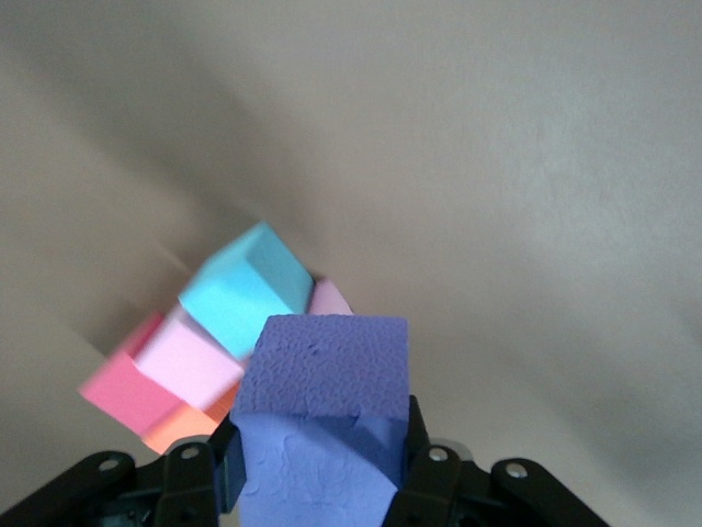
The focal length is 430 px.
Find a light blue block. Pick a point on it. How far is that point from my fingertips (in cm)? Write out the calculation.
Where the fingertips would meet: pixel (327, 429), depth ≈ 16.4 cm
Light blue block: pixel (255, 280), depth ≈ 27.3 cm
Ahead = object depth - fingertip depth = 27.3 - 16.4 = 10.9 cm
Right of the fingertips ≈ -5.3 cm
Down from the fingertips ≈ -5.4 cm
Total distance = √(ahead² + right² + down²) = √(10.9² + (-5.3)² + (-5.4)²) = 13.3 cm
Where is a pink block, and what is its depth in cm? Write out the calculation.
Pixel: (183, 359)
Edge pixels: (155, 334), (220, 396)
Size in the image = √((220 - 155)² + (396 - 334)²) = 90 px
Physical size ≈ 6.6 cm
Distance = focal length × physical size / size in the image = 430 × 6.6 / 90 = 31.5 cm
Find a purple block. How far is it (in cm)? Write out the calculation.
Pixel: (320, 414)
Edge pixels: (234, 421), (406, 421)
Size in the image = 406 - 234 = 172 px
Physical size ≈ 5.3 cm
Distance = focal length × physical size / size in the image = 430 × 5.3 / 172 = 13.2 cm
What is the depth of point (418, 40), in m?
0.26
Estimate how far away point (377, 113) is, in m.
0.28
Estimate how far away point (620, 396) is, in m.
0.38
